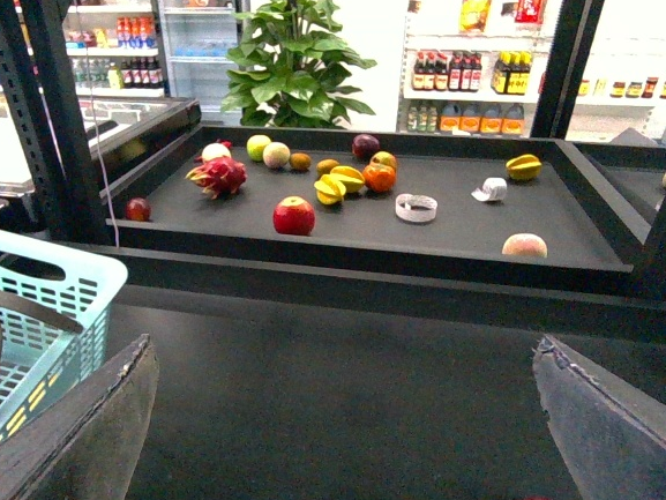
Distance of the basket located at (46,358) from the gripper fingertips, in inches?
approx 17.1 in

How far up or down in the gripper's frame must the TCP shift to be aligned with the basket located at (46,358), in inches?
9.8 in down

